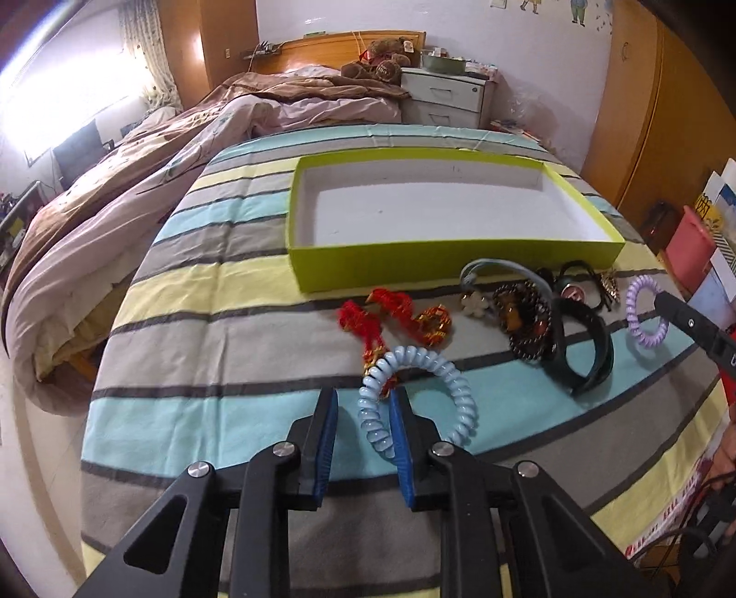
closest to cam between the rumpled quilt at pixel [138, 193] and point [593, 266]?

Point [593, 266].

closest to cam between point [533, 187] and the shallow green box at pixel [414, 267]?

The shallow green box at pixel [414, 267].

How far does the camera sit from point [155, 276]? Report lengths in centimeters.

18.0 centimeters.

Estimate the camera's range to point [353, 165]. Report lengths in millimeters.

246 millimeters.

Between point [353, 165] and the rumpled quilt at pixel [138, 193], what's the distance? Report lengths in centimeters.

51.4 centimeters.

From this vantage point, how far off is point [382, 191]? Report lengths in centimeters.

24.0 centimeters.

